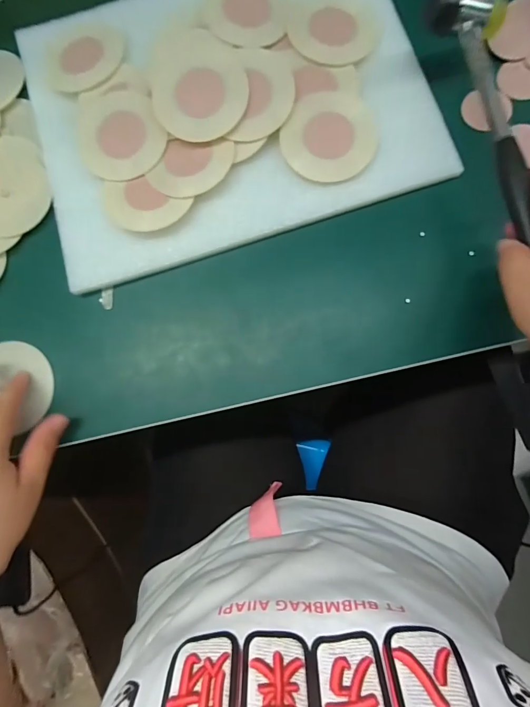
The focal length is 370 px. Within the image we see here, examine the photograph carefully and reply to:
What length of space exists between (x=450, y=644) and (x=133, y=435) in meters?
0.657

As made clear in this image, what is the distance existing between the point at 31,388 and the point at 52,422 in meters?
0.048

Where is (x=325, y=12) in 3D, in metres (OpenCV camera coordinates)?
(0.058, -0.324, 0.348)

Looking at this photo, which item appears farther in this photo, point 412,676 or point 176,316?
point 176,316

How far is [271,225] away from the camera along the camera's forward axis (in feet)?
1.102

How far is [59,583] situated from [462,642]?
1.512 ft

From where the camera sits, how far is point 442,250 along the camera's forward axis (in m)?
0.331

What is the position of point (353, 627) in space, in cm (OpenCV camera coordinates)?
(5.5, 17.1, 22.9)

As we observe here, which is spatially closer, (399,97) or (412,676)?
(412,676)

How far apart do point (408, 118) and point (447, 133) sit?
0.038 m

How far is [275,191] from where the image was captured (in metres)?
0.336

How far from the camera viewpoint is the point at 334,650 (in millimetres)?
223

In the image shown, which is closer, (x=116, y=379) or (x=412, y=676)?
(x=412, y=676)

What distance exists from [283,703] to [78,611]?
1.292ft

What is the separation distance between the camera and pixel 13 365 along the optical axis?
33.9 centimetres

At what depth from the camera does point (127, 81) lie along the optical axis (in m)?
0.356

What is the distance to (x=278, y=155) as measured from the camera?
1.105 ft

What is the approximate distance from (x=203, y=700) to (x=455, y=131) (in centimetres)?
46.5

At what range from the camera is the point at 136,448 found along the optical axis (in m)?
0.757

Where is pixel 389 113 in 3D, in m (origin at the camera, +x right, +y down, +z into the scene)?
(0.113, -0.219, 0.333)

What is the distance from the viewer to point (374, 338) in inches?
12.80
